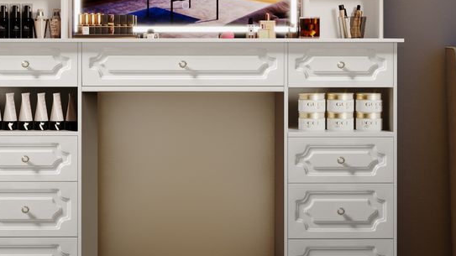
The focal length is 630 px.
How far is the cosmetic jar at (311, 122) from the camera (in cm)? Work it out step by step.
Opposite edges: (297, 121), (325, 121)
Physical span ≈ 11.8 cm
Apparent span = 325 - 297 = 28 px
Depth = focal length * physical span / apparent span = 630 * 11.8 / 28 = 265.5 cm
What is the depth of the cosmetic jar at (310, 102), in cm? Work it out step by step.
Opposite edges: (297, 103), (326, 103)
Physical span ≈ 12.0 cm
Apparent span = 326 - 297 = 29 px
Depth = focal length * physical span / apparent span = 630 * 12.0 / 29 = 260.7 cm
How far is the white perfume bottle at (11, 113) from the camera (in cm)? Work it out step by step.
Opposite edges: (10, 92), (10, 130)
Physical span ≈ 16.2 cm
Apparent span = 130 - 92 = 38 px
Depth = focal length * physical span / apparent span = 630 * 16.2 / 38 = 268.6 cm
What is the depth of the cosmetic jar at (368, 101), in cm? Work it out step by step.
Opposite edges: (355, 102), (382, 102)
Physical span ≈ 11.4 cm
Apparent span = 382 - 355 = 27 px
Depth = focal length * physical span / apparent span = 630 * 11.4 / 27 = 266.0 cm
